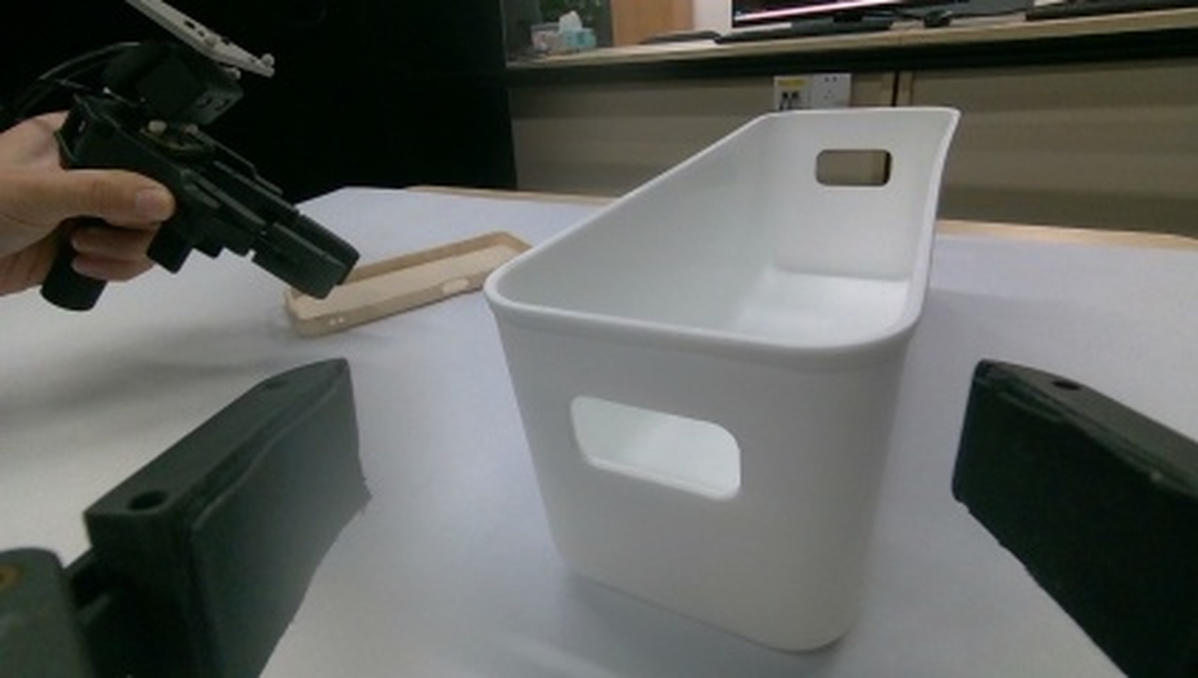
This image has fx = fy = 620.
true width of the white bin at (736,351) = 9.0 cm
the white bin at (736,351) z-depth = 11.5 cm
